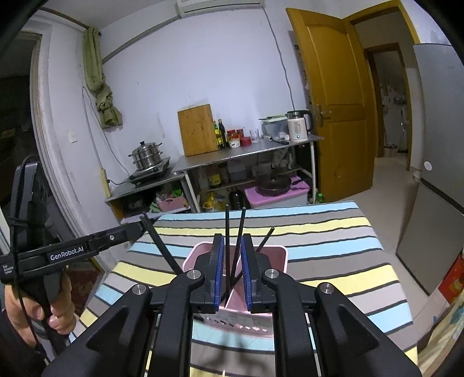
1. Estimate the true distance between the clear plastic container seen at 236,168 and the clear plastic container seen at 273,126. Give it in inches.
approx 19.9 in
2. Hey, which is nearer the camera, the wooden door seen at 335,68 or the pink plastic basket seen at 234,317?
The pink plastic basket is closest.
